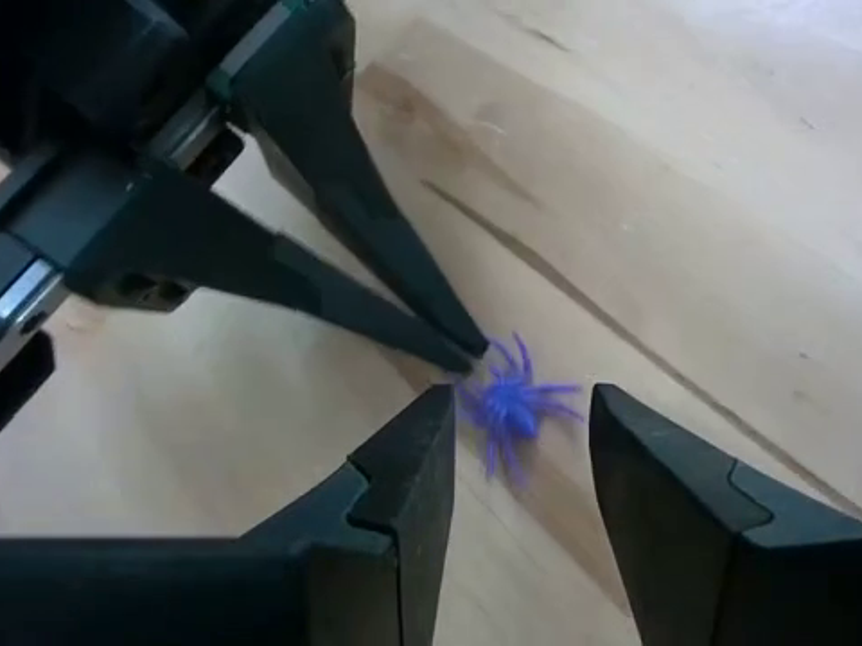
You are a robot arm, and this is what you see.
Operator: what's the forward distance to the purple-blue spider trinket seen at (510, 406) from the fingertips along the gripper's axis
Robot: Approx. 3.0 centimetres.
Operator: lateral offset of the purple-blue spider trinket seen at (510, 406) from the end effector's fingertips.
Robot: 0.3 centimetres to the left.
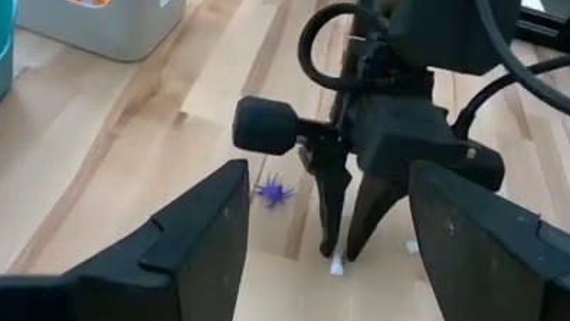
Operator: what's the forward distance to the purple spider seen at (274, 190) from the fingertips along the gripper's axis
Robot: Approx. 22.9 centimetres.
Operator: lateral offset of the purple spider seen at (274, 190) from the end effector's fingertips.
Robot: 2.3 centimetres to the left.
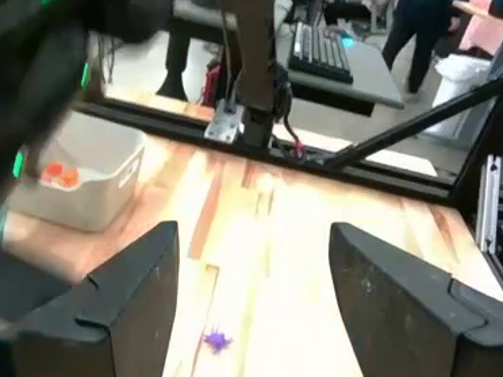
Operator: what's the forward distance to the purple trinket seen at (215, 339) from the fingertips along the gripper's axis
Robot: Approx. 23.7 centimetres.
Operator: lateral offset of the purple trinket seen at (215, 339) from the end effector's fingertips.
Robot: 1.2 centimetres to the left.
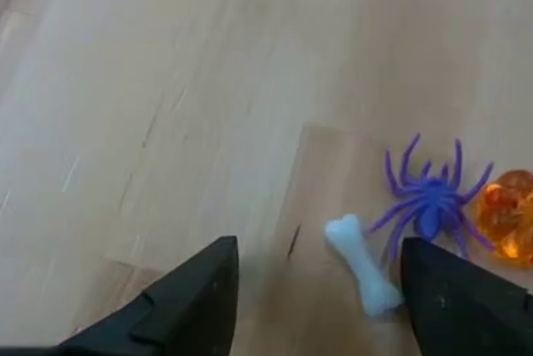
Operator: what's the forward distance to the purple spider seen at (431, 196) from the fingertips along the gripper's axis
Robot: Approx. 0.8 centimetres.
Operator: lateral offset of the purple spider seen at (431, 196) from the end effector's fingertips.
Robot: 2.8 centimetres to the right.
